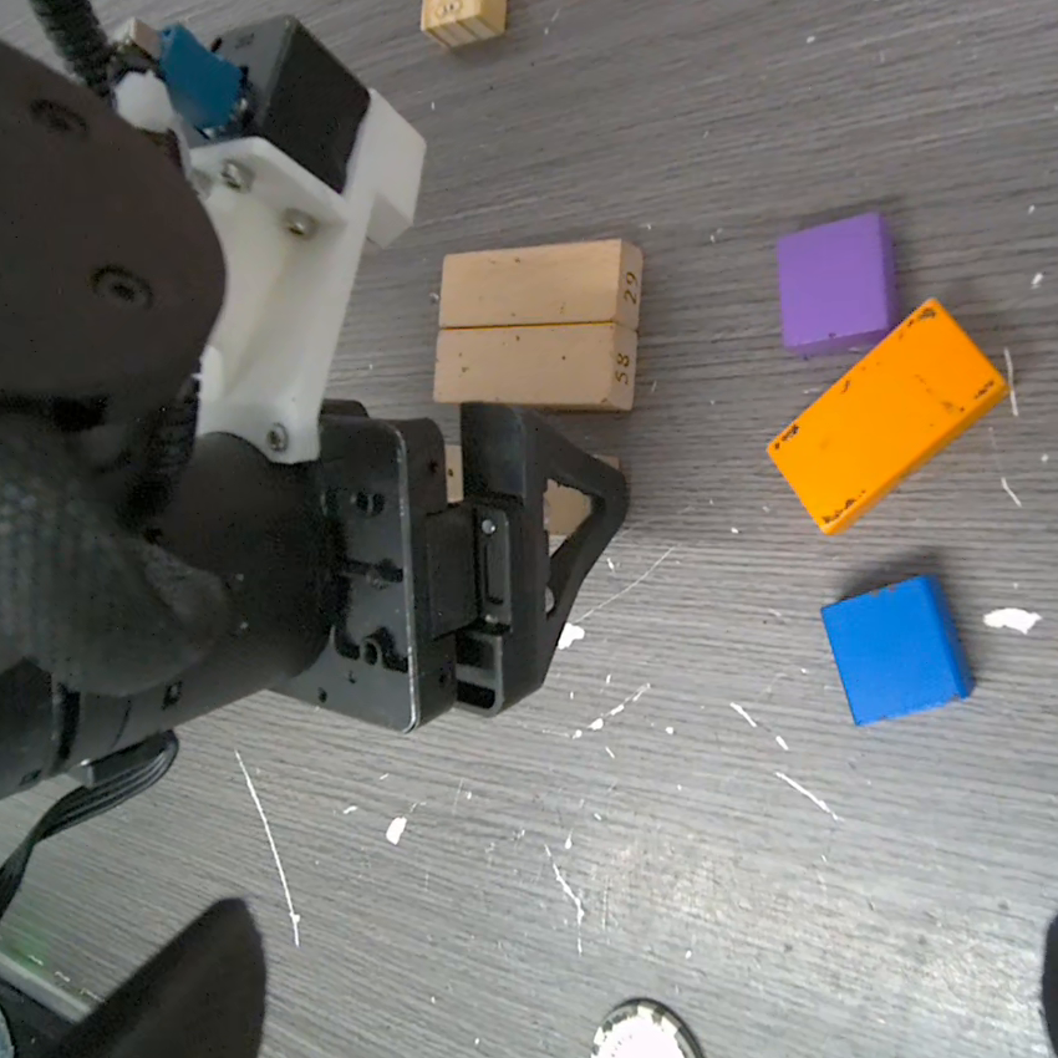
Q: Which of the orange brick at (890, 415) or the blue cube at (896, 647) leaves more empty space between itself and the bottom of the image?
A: the orange brick
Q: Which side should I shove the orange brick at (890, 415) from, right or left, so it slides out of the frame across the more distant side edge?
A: right
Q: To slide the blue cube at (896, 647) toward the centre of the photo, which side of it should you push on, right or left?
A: right
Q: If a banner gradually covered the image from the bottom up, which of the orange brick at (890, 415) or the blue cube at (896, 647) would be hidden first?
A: the blue cube
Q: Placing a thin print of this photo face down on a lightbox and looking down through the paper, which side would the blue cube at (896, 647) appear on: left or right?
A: left
